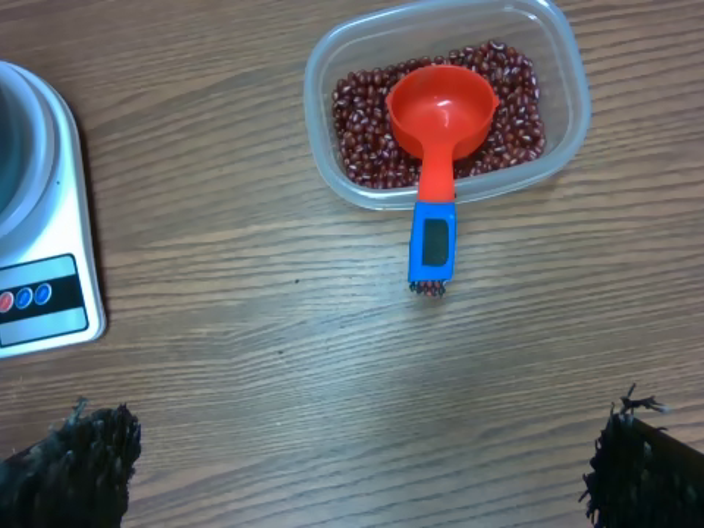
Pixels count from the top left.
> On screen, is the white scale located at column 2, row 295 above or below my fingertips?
Above.
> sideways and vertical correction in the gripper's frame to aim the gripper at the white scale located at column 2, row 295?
0.263 m left and 0.089 m down.
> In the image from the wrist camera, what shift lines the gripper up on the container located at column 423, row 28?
0.030 m right and 0.080 m up.
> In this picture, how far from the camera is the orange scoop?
0.316 m.
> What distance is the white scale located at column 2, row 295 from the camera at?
0.333 m.
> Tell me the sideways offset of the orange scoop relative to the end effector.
0.045 m right.
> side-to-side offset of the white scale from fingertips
0.263 m left.
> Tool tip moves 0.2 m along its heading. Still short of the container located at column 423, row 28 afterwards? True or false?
True.
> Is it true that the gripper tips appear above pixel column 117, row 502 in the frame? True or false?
True.
